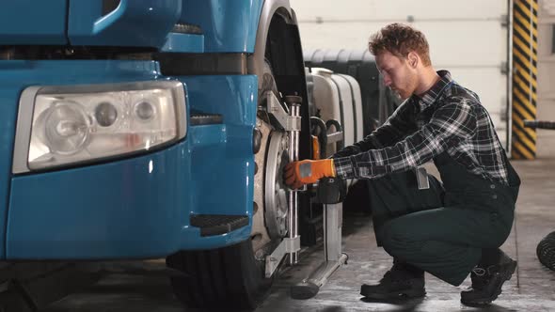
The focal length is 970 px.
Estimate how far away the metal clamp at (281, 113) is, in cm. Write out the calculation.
Edge pixels: (266, 98), (300, 129)
Physical size ≈ 16.5 cm
Size in the image = sqrt((300 - 266)^2 + (129 - 98)^2) = 46 px
Depth = focal length * physical size / size in the image = 970 * 16.5 / 46 = 347.9 cm
